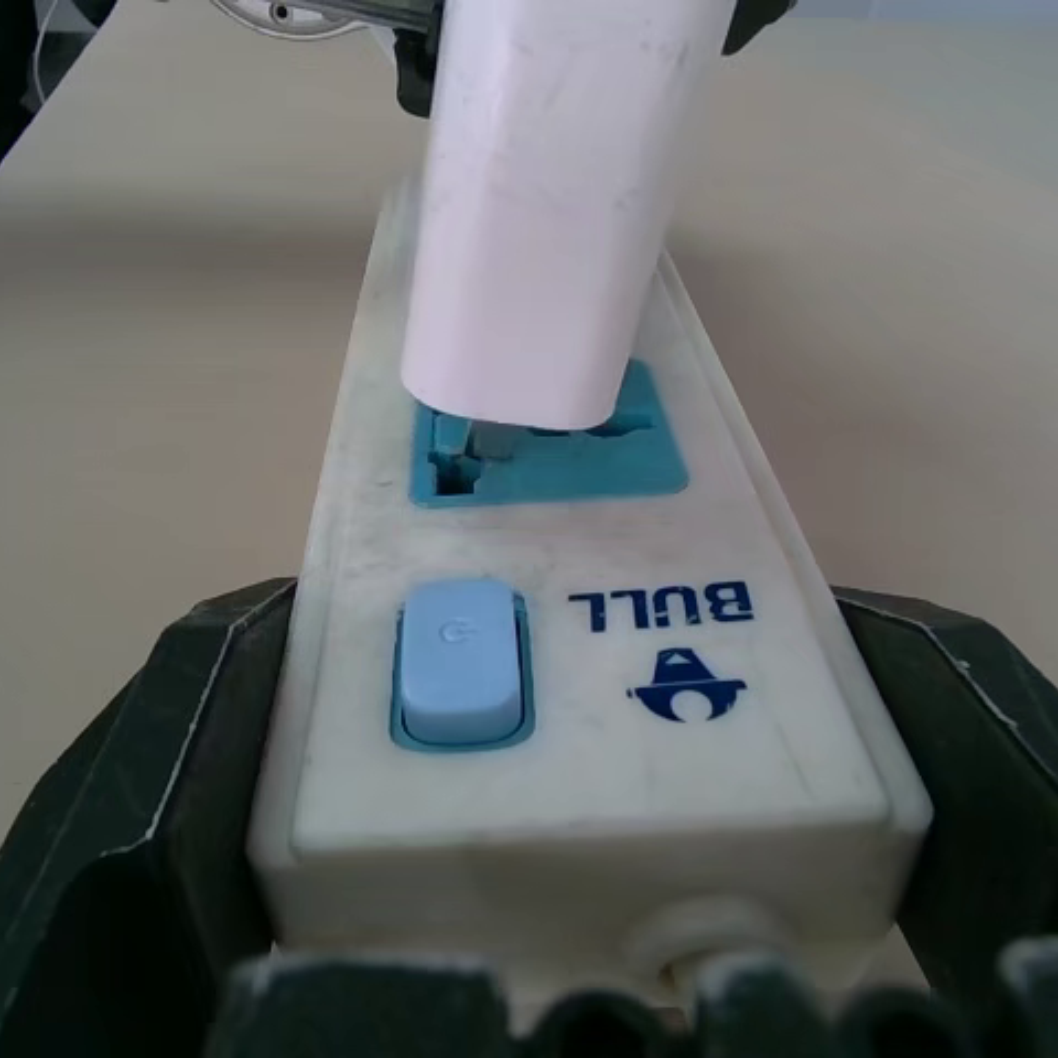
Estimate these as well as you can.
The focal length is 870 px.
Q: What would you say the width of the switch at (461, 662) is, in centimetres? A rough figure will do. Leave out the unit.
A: 1
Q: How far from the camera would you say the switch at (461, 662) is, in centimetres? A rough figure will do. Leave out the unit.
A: 8
